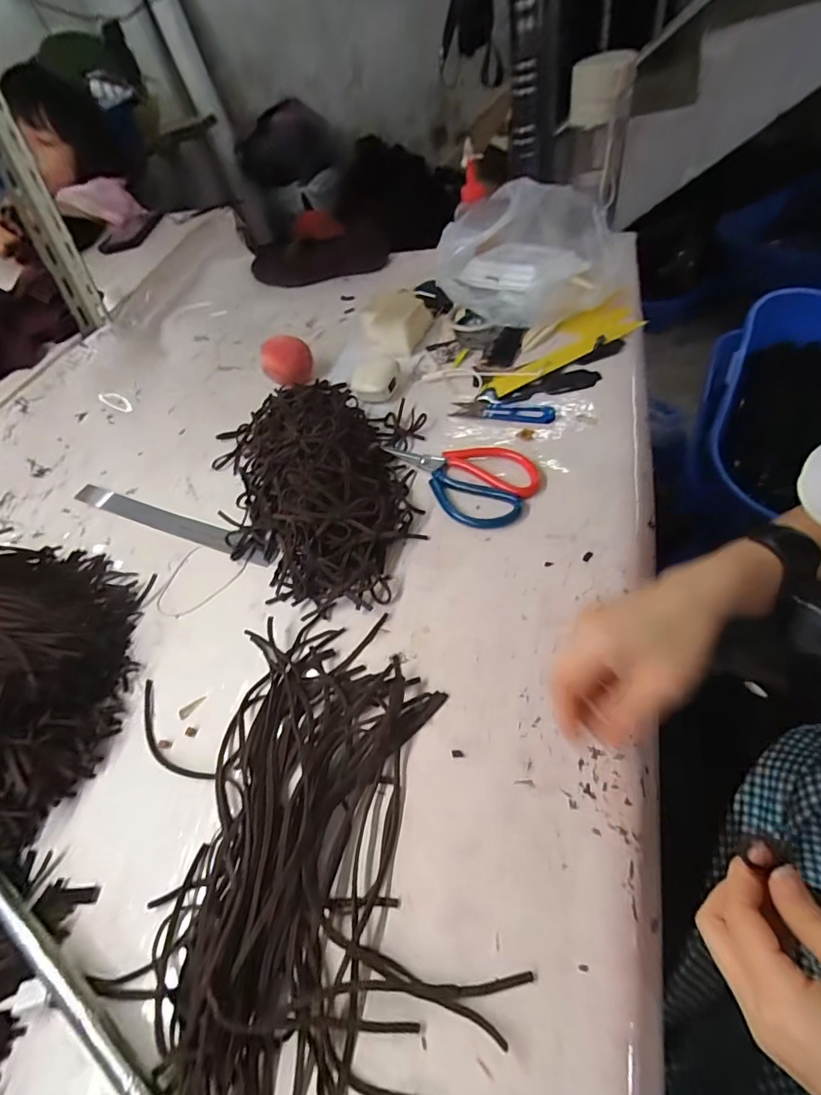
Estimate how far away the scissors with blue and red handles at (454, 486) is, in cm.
47.1
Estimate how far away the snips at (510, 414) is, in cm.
51.3
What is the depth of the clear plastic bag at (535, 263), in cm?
58.6
